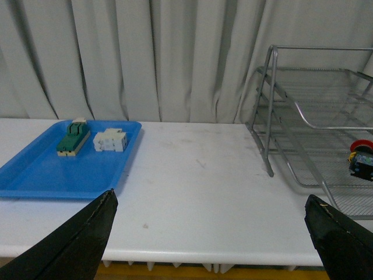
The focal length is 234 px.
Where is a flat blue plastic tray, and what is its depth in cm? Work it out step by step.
Pixel: (40, 172)
Opposite edges: (11, 159), (127, 160)
Apparent size = sqrt((127 - 11)^2 + (160 - 159)^2) = 116 px
Actual size ≈ 26.0 cm
Depth = focal length * actual size / apparent size = 234 * 26.0 / 116 = 52.4 cm
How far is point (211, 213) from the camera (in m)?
0.435
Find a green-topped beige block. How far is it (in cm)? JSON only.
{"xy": [73, 138], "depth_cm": 60.8}
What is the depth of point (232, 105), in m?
0.709
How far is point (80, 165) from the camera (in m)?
0.557
